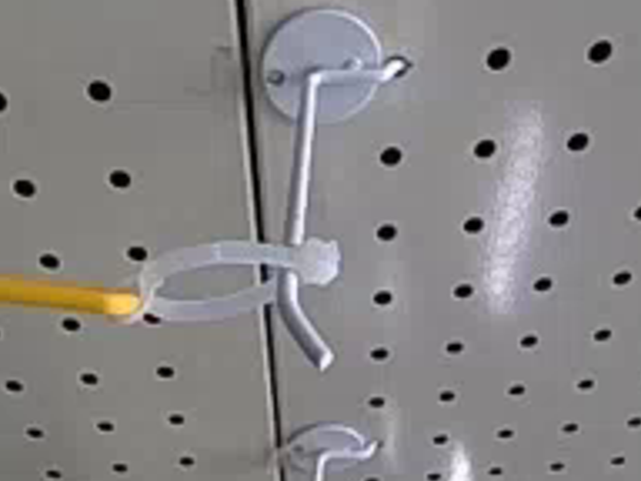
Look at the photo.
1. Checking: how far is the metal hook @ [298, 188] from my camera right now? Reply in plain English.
The camera is separated from the metal hook @ [298, 188] by 16.8cm.
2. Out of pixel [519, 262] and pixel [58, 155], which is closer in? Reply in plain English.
Between pixel [519, 262] and pixel [58, 155], the one that comes first in depth is pixel [58, 155].
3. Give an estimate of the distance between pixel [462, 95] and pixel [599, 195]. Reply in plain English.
Taking depth into account, pixel [462, 95] and pixel [599, 195] are 6.3cm apart.
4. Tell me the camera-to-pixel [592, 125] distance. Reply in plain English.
From where the picture was taken, pixel [592, 125] is about 22.6cm away.
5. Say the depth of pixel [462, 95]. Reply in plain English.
In camera coordinates, pixel [462, 95] has a depth of 21.4cm.
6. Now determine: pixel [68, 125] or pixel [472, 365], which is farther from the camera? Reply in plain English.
For pixel [68, 125] versus pixel [472, 365], the deeper object is pixel [472, 365].
